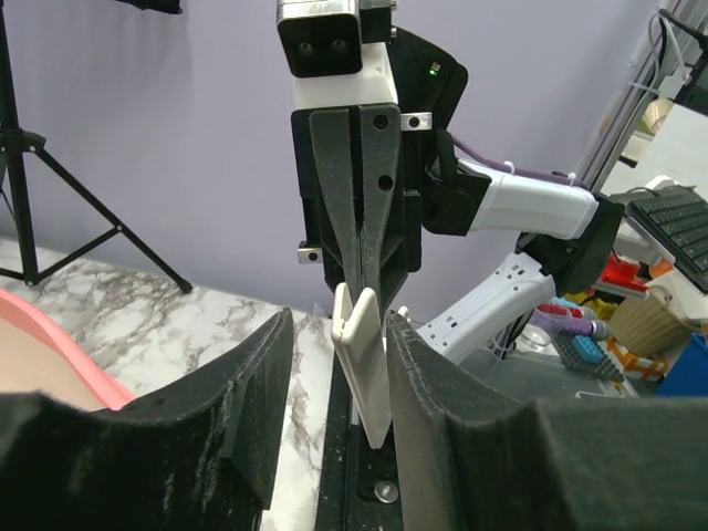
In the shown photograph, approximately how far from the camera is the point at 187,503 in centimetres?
6.4

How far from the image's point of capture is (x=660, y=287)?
2353mm

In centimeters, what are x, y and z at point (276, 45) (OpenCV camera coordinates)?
(-11.9, -33.1, 63.3)

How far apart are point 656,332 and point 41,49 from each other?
8.689ft

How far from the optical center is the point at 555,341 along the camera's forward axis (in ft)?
3.057

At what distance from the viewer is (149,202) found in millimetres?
765

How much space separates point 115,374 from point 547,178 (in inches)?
23.10

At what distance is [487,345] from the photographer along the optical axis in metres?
0.864

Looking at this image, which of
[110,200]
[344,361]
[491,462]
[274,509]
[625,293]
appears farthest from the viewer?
[625,293]

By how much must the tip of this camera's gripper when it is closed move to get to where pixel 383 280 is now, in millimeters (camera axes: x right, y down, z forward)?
(21, -13, 99)

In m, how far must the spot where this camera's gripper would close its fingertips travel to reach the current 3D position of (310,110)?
0.140

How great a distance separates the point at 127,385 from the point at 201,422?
23.19 inches

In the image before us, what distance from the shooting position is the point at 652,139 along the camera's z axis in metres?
2.575

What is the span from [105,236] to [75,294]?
0.111 meters

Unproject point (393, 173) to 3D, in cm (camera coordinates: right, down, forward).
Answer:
(1.9, -5.1, 22.7)

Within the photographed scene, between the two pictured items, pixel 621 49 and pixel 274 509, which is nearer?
pixel 274 509

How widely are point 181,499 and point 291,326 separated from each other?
0.288 ft

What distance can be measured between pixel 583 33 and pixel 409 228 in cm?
55.2

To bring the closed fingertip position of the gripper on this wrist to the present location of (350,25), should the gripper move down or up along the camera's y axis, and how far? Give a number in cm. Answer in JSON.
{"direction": "up", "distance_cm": 14.0}

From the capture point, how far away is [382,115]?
229 millimetres

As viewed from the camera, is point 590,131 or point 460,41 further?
point 590,131

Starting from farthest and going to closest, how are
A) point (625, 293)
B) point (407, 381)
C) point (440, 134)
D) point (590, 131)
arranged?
point (625, 293), point (590, 131), point (440, 134), point (407, 381)

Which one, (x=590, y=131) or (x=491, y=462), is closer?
(x=491, y=462)

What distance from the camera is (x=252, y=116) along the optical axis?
2.255 feet

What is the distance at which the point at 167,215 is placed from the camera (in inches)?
30.49

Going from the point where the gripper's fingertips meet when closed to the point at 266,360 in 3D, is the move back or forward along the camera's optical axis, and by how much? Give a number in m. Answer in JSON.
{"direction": "back", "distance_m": 0.043}

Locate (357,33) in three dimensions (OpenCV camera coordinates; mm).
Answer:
(0, -119, 216)
